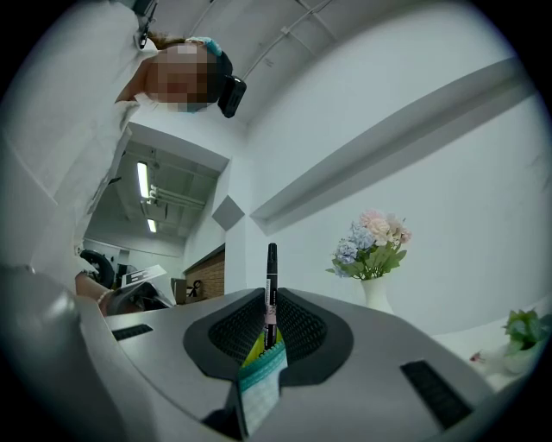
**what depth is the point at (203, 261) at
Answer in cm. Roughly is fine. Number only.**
219

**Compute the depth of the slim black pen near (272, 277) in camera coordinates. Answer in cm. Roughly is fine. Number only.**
12

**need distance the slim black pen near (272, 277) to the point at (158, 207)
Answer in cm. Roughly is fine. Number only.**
419

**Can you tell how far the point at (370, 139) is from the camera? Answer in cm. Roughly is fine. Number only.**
44

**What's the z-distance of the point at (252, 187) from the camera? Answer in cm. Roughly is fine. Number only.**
103

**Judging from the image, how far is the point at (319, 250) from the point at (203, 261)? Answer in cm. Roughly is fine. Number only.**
222

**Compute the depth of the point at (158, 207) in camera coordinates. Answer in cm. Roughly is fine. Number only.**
286

